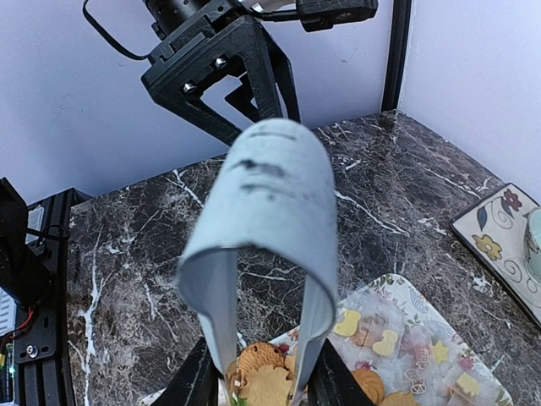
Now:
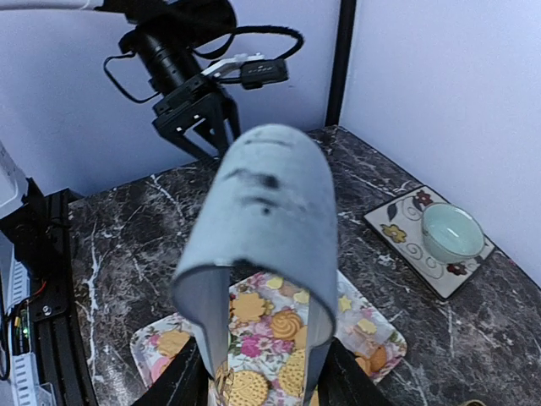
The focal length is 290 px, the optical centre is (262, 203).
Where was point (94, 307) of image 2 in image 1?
[90, 352]
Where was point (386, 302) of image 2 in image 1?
[486, 344]
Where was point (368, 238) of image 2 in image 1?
[458, 255]
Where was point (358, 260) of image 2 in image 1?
[450, 287]
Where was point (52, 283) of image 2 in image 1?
[41, 314]
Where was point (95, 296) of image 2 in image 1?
[92, 336]
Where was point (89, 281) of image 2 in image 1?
[86, 313]
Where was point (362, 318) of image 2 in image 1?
[461, 372]
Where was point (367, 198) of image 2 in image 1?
[449, 199]
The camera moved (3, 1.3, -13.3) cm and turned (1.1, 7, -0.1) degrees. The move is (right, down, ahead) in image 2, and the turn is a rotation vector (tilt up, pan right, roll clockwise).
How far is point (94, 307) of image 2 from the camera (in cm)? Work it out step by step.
Same point in image 1: (90, 352)
Lens distortion: too large to triangulate
Depth by eye ≈ 34.6 cm
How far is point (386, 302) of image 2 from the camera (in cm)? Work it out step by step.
Same point in image 1: (486, 344)
Lens distortion: too large to triangulate
Depth by eye ≈ 37.5 cm
